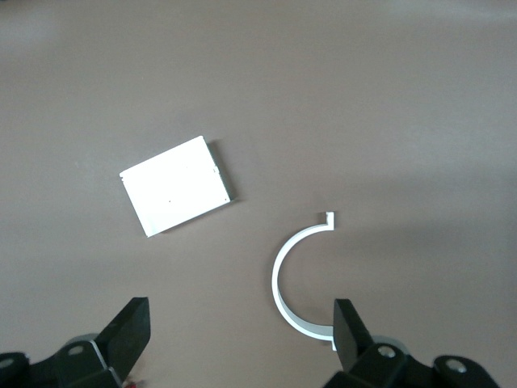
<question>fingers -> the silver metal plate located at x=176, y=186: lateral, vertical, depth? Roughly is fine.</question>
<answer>Left: 107 mm, up: 54 mm, forward: 274 mm.</answer>
